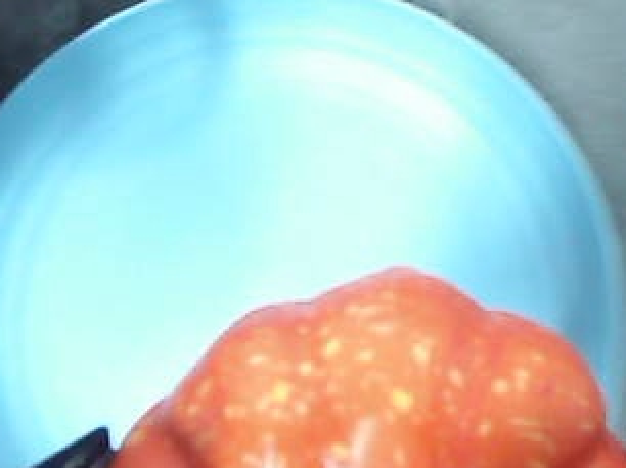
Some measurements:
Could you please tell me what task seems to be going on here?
It looks as though a lumpy object is being moved over or onto a plate, though the exact task isn't certain.
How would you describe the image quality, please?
Soft and blurry, with bright glare
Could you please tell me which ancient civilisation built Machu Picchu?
The Inca civilisation
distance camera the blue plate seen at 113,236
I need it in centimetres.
I'd say 29.4 cm.
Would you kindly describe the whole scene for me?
A round, light blue plate fills most of the view, resting on a grey surface. A bumpy orange-red object with yellowish speckles covers the lower part of the plate, and a small black piece shows at the lower left.
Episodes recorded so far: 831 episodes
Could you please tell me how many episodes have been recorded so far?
So far, 831 episodes have been recorded.
